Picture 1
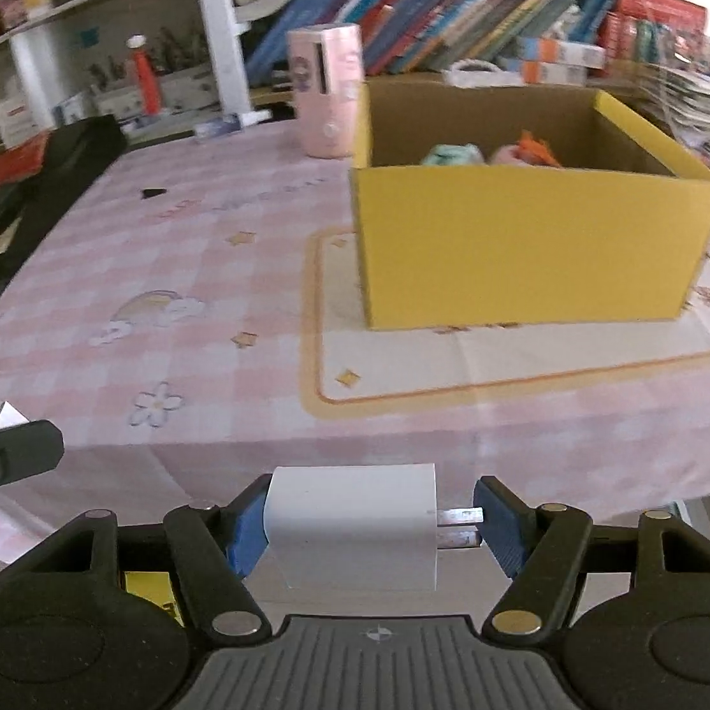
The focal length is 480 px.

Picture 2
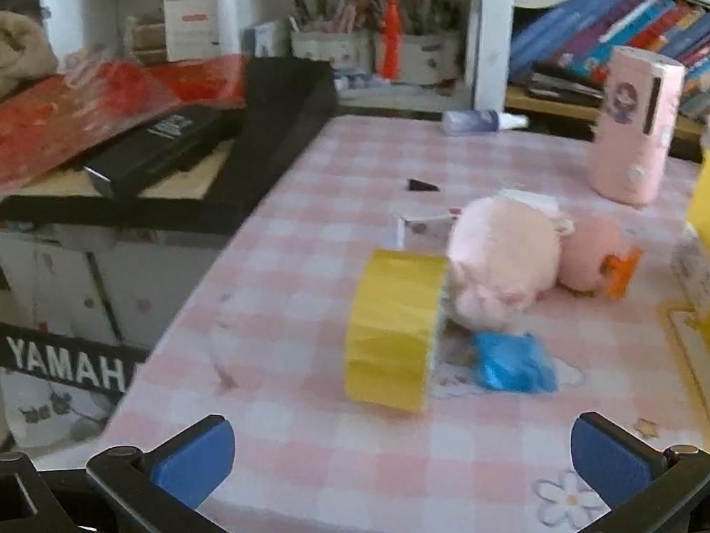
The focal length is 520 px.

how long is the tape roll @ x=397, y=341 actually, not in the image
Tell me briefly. 0.082 meters or so.
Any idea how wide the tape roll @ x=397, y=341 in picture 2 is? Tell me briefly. Best guess: 0.045 meters.
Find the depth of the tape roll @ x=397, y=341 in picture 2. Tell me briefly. Depth: 0.255 meters.
